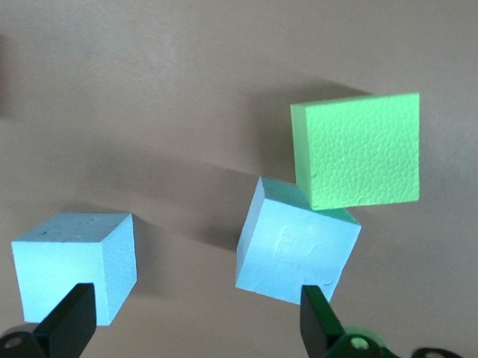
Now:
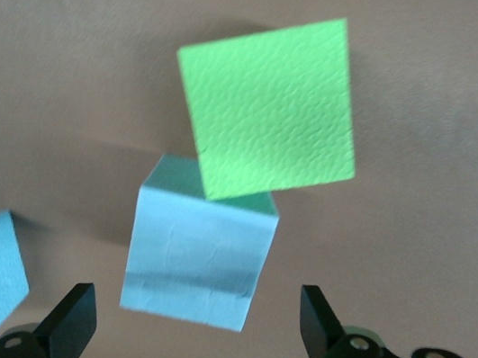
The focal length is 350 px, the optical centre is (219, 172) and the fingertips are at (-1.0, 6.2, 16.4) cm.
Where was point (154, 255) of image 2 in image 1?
[267, 248]
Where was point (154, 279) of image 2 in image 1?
[264, 267]
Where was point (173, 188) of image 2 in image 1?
[285, 200]
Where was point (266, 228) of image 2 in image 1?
[352, 234]
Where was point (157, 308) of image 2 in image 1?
[263, 290]
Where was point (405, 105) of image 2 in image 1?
[449, 149]
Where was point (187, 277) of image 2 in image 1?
[289, 267]
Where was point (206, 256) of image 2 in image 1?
[306, 252]
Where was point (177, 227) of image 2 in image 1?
[287, 228]
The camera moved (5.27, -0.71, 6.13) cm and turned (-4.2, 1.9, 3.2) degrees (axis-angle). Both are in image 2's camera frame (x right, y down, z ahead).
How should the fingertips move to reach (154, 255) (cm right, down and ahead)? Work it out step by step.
Match in image 1: (267, 248)
Lens distortion: small
Without the rotation = (267, 248) rotated by (4.2, -1.9, -3.2) degrees = (258, 219)
Parallax in x = 258 - 154 = 104 px
Pixels from centre = 258 - 219 = 39 px
Depth = (focal length * move right - pixels from centre * move ahead) / parallax = (350 * 5.27 - 39 * 6.13) / 104 = (1844.5 - 239.07) / 104 = 1605.43 / 104 = 15.4 cm
Right of the camera = (x - centre x) * depth / focal length = (154 - 219) * 15.4 / 350 = -2.9 cm
Down from the camera = (y - centre y) * depth / focal length = (255 - 172) * 15.4 / 350 = 3.7 cm
From the fingertips = (right, down, depth) - fingertips = (-2.9, 3.7, 15.4) - (-1.0, 6.2, 16.4) = (-1.9, -2.5, -1.0) cm
Would closing now pinch that exact spot? no
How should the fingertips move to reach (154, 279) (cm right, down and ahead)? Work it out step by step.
Match in image 1: (264, 267)
Lens distortion: small
Without the rotation = (264, 267) rotated by (4.2, -1.9, -3.2) degrees = (256, 237)
Parallax in x = 256 - 154 = 102 px
Pixels from centre = 256 - 219 = 37 px
Depth = (focal length * move right - pixels from centre * move ahead) / parallax = (350 * 5.27 - 37 * 6.13) / 102 = (1844.5 - 226.81) / 102 = 1617.69 / 102 = 15.9 cm
Right of the camera = (x - centre x) * depth / focal length = (154 - 219) * 15.9 / 350 = -3.0 cm
Down from the camera = (y - centre y) * depth / focal length = (279 - 172) * 15.9 / 350 = 4.9 cm
From the fingertips = (right, down, depth) - fingertips = (-3.0, 4.9, 15.9) - (-1.0, 6.2, 16.4) = (-2.0, -1.3, -0.5) cm
Would closing now pinch that exact spot? maybe
